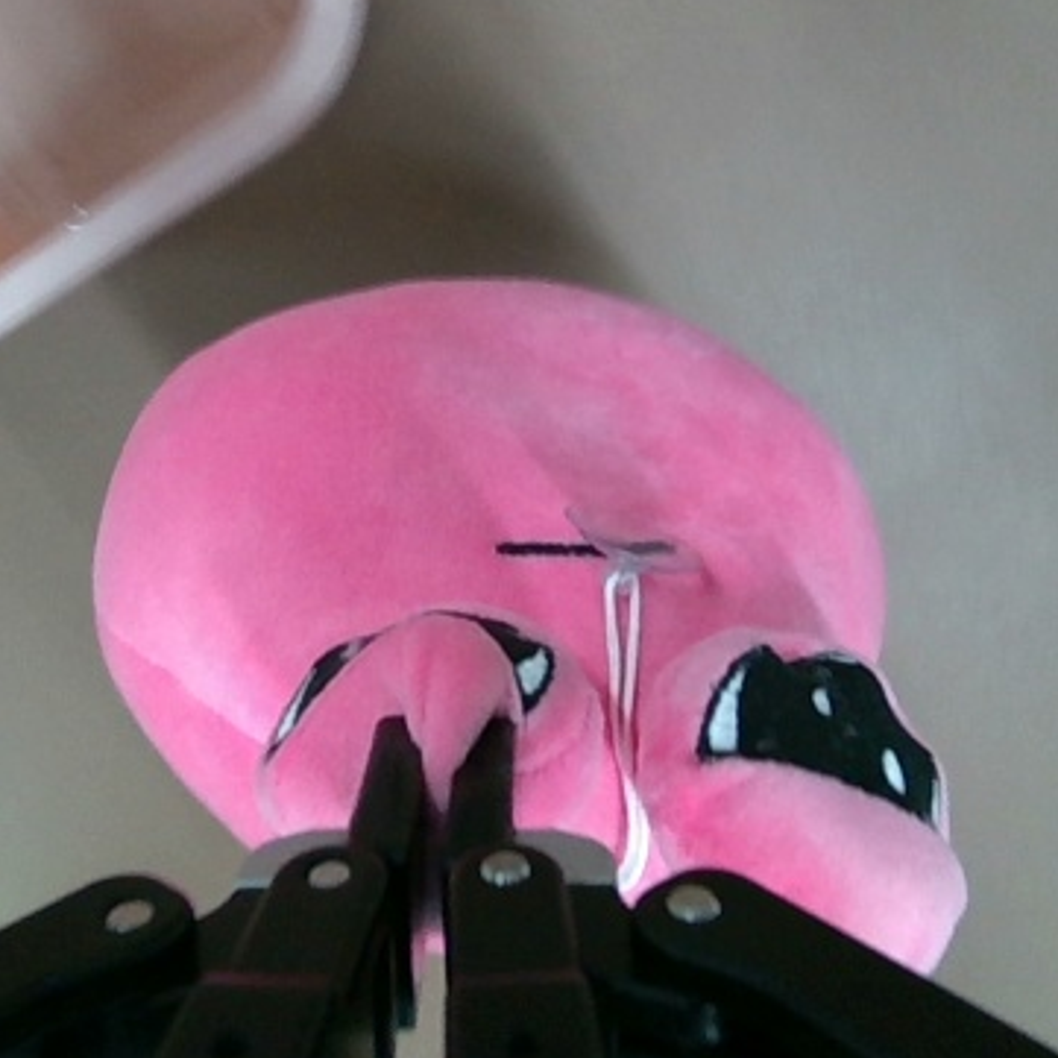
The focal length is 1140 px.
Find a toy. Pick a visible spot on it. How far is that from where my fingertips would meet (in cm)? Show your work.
Where the fingertips would meet: at (445, 781), depth ~ 16.4 cm
Toy: at (449, 508), depth ~ 19.9 cm
Ahead = object depth - fingertip depth = 19.9 - 16.4 = 3.5 cm
Right of the fingertips ~ -0.1 cm
Down from the fingertips ~ -3.5 cm
Distance = sqrt(ahead**2 + right**2 + down**2) = sqrt(3.5**2 + (-0.1)**2 + (-3.5)**2) = 5.0 cm
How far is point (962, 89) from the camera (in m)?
0.466
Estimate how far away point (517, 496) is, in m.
0.200
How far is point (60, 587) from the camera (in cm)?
52.8
